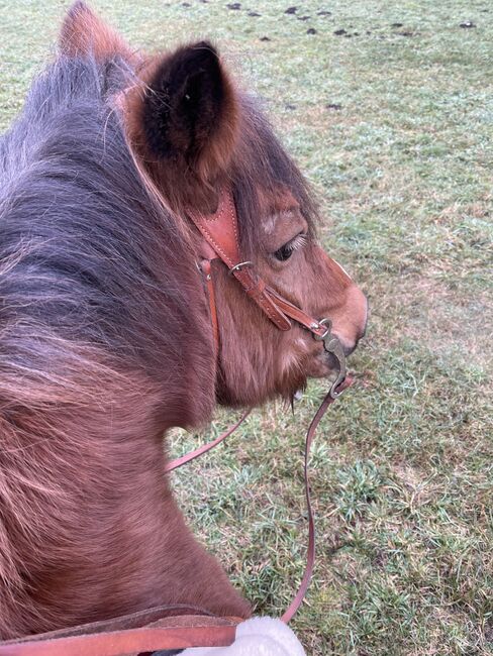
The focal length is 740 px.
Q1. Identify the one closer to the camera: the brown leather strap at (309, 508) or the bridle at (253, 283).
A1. bridle

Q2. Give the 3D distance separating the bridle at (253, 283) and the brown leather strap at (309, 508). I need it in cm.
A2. 45.2

